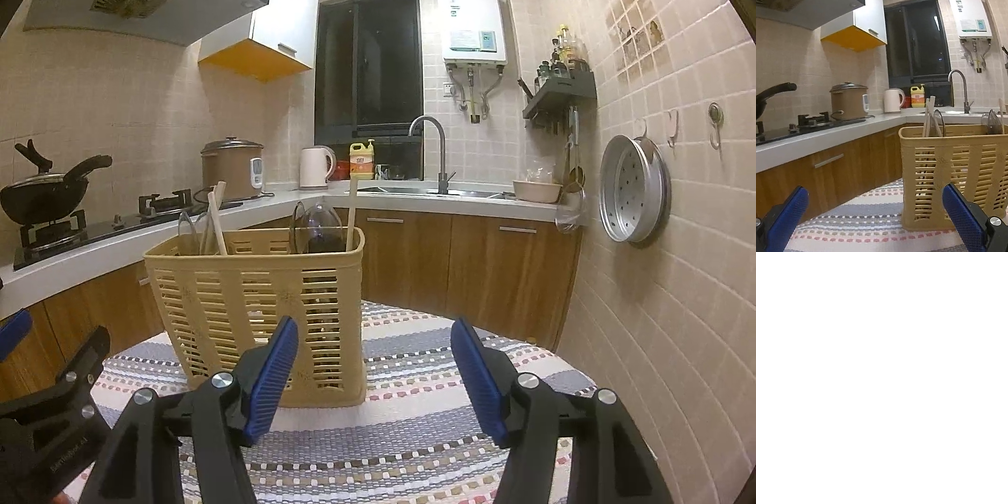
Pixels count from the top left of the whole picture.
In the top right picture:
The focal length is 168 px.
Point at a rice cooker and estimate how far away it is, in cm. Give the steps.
Location: (849, 101)
Edge pixels: (831, 102), (867, 99)
Size in the image = sqrt((867 - 831)**2 + (102 - 99)**2) = 36 px
Physical size ~ 25.1 cm
Depth = focal length * physical size / size in the image = 168 * 25.1 / 36 = 117.1 cm
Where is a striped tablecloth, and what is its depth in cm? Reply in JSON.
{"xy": [876, 246], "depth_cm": 20.4}
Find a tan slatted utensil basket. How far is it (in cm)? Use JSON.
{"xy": [958, 167], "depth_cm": 19.1}
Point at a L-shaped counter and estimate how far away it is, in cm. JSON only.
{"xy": [810, 148], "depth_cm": 47.9}
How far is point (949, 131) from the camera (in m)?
0.250
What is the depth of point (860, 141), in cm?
72.7
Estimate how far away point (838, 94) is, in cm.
107.4
